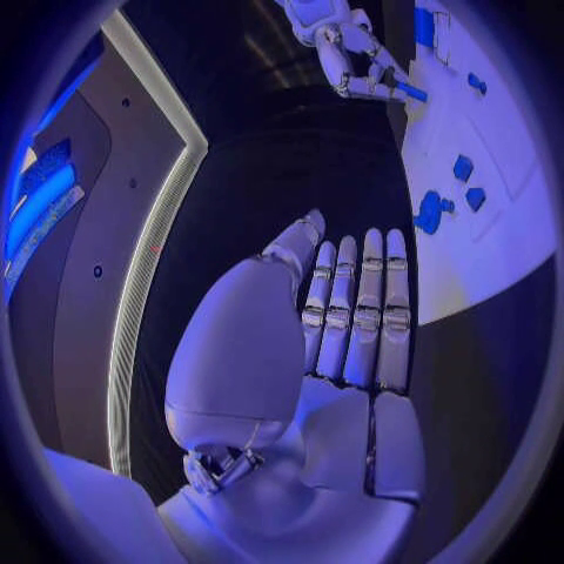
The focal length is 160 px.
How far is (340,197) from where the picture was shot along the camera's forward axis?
78.5cm

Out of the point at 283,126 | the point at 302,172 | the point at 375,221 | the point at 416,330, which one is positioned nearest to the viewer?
the point at 416,330

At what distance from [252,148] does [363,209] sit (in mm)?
1015

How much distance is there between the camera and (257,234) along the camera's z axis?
2.863 feet

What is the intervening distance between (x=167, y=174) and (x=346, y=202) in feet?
4.99

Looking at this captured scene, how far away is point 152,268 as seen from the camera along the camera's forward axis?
1.07m

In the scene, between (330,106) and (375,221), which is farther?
(330,106)

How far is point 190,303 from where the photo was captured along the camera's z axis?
0.89m

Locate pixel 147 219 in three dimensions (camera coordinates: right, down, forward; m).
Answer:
(-1.136, -0.418, 1.010)

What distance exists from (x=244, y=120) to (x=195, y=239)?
3.663 ft

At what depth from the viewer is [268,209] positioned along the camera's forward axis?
90.1 cm

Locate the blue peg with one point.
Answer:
(413, 89)

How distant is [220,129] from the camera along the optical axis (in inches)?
53.87

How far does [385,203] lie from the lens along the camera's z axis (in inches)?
27.42

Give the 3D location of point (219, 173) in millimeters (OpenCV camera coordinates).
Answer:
(-554, -754, 1200)

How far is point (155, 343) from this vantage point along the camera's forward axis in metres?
0.90

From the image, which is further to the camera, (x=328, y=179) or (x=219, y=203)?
(x=219, y=203)

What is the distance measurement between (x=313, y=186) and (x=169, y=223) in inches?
49.37
